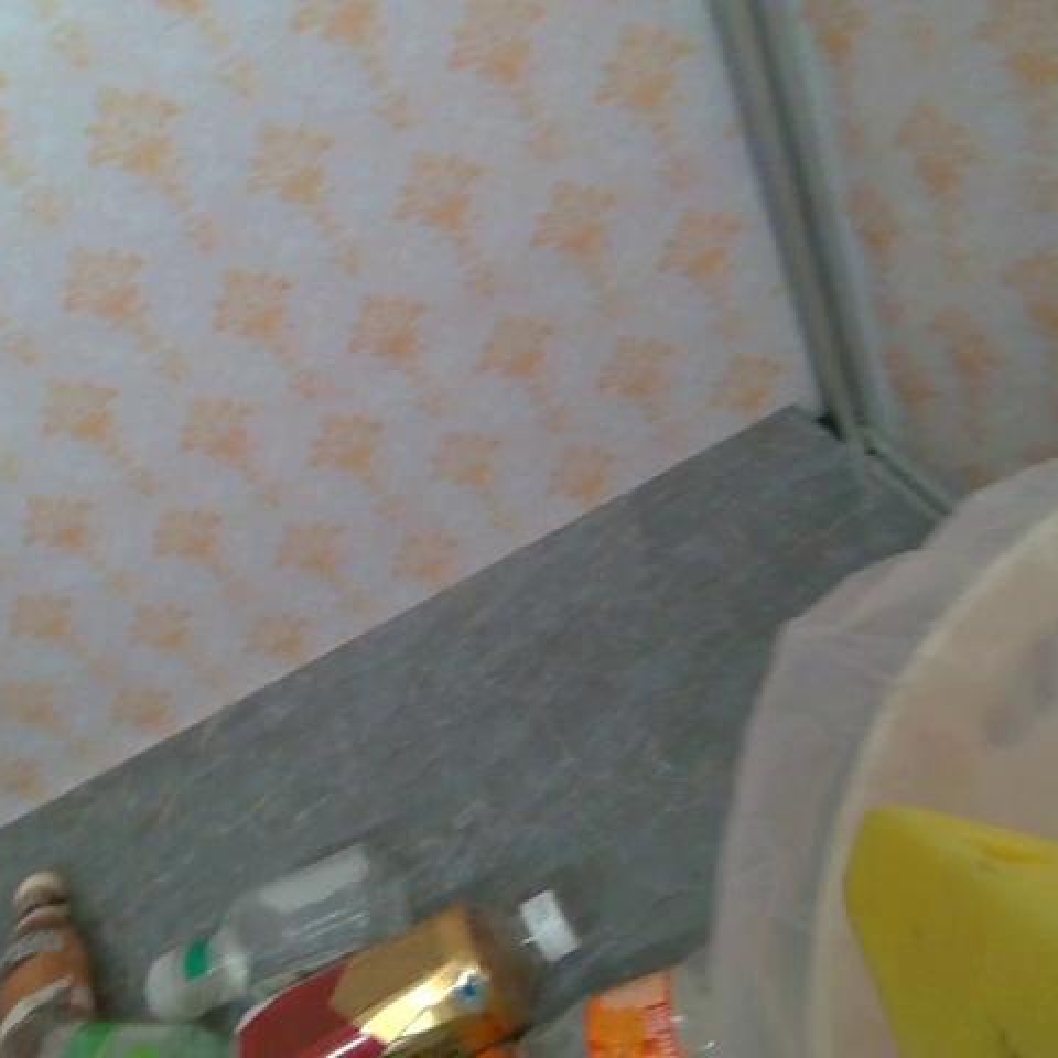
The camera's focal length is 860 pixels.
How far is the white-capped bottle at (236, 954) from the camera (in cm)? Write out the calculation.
Real size ≈ 16.7 cm
Edge pixels: (148, 998), (395, 877)
Apparent size = sqrt((395 - 148)^2 + (998 - 877)^2) = 275 px
Distance = focal length * real size / apparent size = 860 * 16.7 / 275 = 52.2 cm
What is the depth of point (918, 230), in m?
0.483
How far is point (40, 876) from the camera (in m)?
0.673
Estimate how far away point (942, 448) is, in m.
0.591
